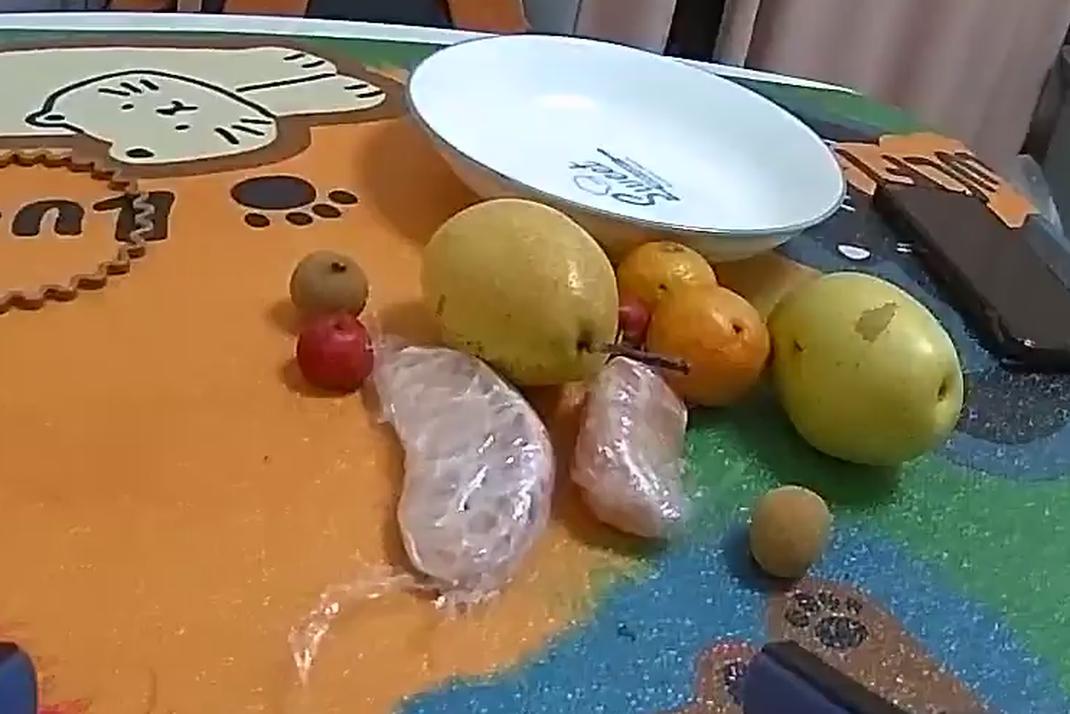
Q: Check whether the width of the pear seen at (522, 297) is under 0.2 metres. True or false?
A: true
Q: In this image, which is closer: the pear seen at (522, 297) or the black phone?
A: pear
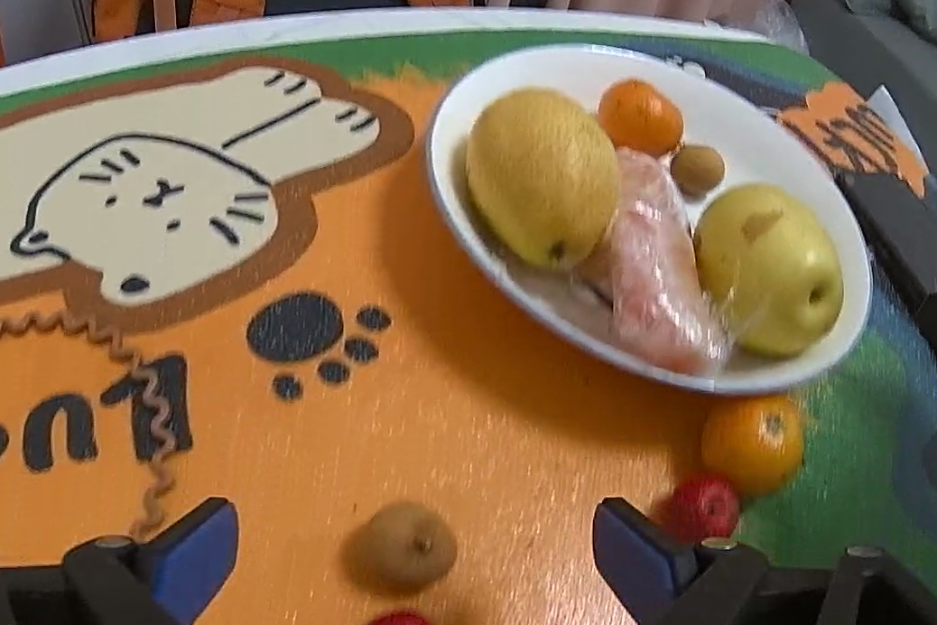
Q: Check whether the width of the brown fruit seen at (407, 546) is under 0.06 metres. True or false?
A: true
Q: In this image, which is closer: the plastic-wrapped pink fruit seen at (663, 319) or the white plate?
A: plastic-wrapped pink fruit
